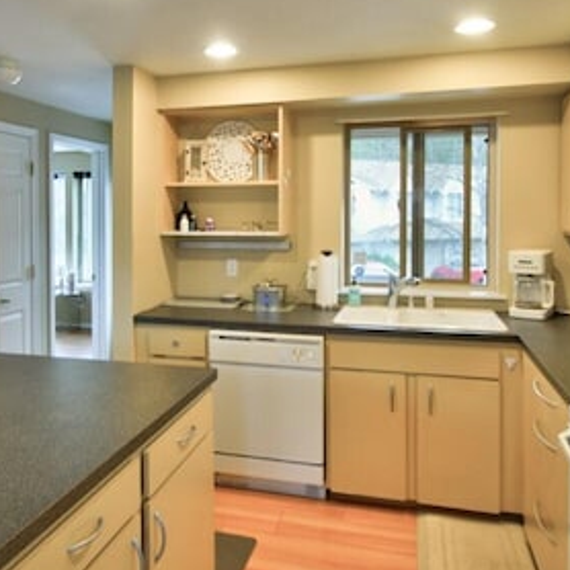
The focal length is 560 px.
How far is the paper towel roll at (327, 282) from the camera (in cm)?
331.4
